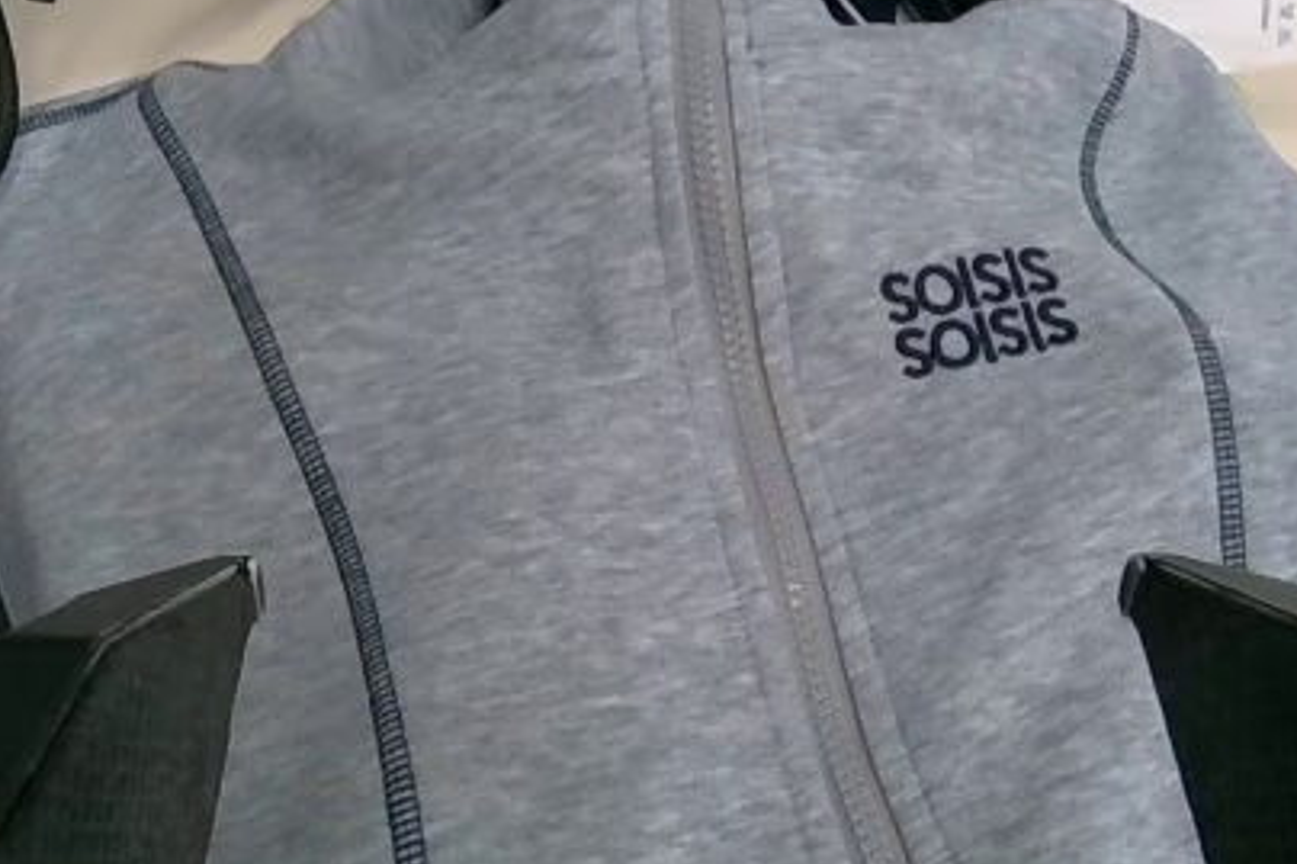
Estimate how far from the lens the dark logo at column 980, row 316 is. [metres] Around 0.290 m
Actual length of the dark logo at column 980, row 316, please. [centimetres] Around 4.0 cm
